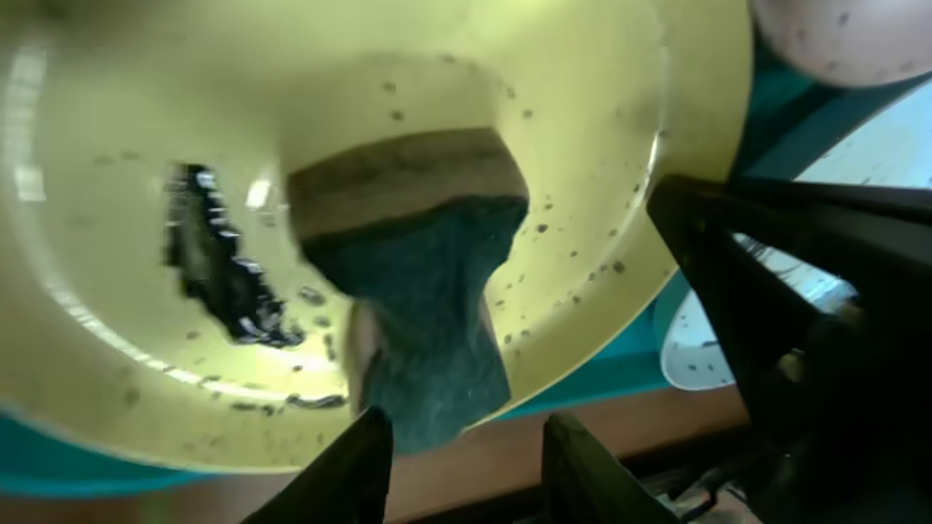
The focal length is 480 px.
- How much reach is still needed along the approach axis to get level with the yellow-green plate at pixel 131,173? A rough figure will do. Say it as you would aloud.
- one inch
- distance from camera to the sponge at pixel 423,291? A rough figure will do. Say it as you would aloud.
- four inches
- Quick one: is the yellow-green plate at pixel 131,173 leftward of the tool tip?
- yes
